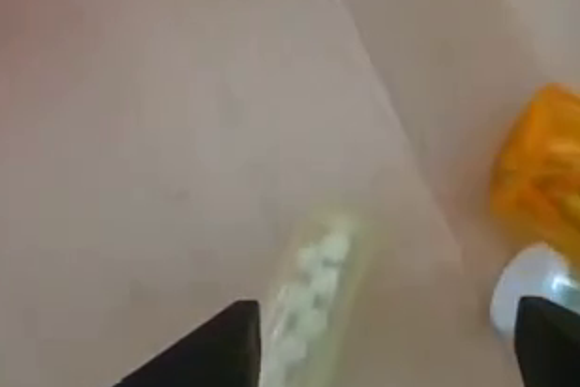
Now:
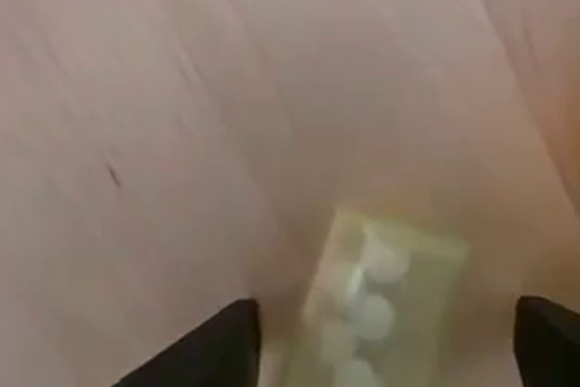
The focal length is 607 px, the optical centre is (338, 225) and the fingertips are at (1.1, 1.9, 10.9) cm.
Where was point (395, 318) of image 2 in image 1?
[338, 282]
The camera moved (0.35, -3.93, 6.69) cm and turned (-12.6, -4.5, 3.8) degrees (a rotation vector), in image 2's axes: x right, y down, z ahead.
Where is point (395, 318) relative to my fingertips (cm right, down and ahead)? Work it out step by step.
Same point in image 1: (338, 282)
Lens distortion: small
Corrected for the turn = (338, 282) rotated by (12.6, 4.5, -3.8) degrees = (385, 146)
Disparity in y = 146 - 318 = -172 px
Pixels from centre = 146 - 225 = -79 px
Depth = (focal length * move down - pixels from centre * move ahead) / disparity = (607 * (-3.93) - (-79) * 6.69) / (-172) = (-2385.51 - (-528.51)) / (-172) = -1857 / (-172) = 10.8 cm
Right of the camera = (x - centre x) * depth / focal length = (395 - 338) * 10.8 / 607 = 1.0 cm
Down from the camera = (y - centre y) * depth / focal length = (318 - 225) * 10.8 / 607 = 1.7 cm
From the fingertips = (right, down, depth) - fingertips = (1.0, 1.7, 10.8) - (1.1, 1.9, 10.9) = (-0.1, -0.2, -0.1) cm
If I closed now, would that point be between the fingertips? yes
